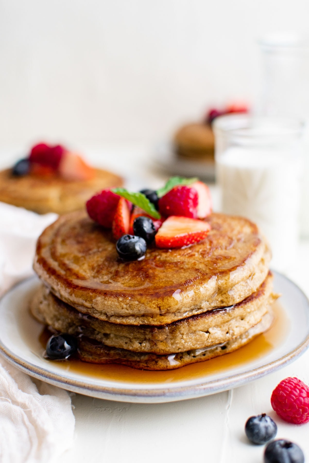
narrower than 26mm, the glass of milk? no
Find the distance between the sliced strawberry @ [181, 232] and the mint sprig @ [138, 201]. about 31mm
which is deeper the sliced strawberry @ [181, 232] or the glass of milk the glass of milk
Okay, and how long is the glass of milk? about 103mm
